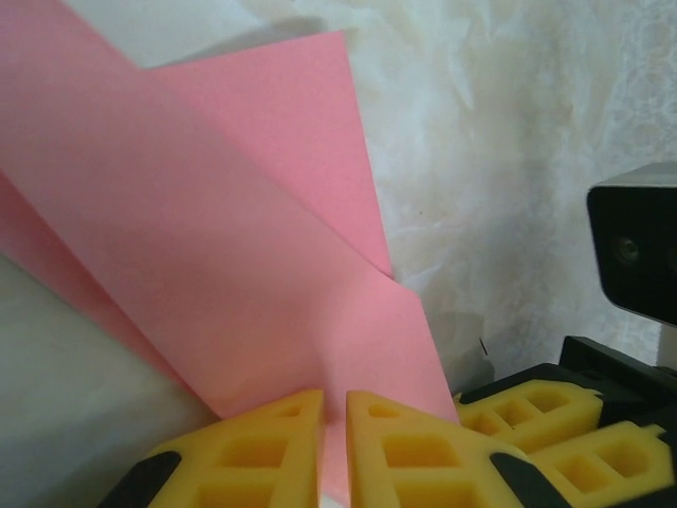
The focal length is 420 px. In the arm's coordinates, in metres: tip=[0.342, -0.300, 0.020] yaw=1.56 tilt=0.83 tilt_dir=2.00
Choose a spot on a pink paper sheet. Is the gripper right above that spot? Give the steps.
Pink paper sheet: pixel (261, 307)
Where the gripper would land: (326, 405)
Gap right in the image ≈ -0.016 m
Gap up in the image ≈ 0.026 m
Image right, in the arm's axes = (cos(yaw), sin(yaw)) = (cos(1.56), sin(1.56)) = (0.011, 1.000)
Image up, in the arm's axes = (-sin(yaw), cos(yaw)) = (-1.000, 0.011)
Move = gap right · image right + gap up · image up = -0.016 · (0.011, 1.000) + 0.026 · (-1.000, 0.011) = (-0.026, -0.016) m
Goal = tip + move = (0.342, -0.300) + (-0.026, -0.016) = (0.316, -0.316) m
Length of the move = √((-0.026)² + (-0.016)²) = 0.031 m
Lined up (within 0.02 m)? 0.031 ≥ 0.02, so no
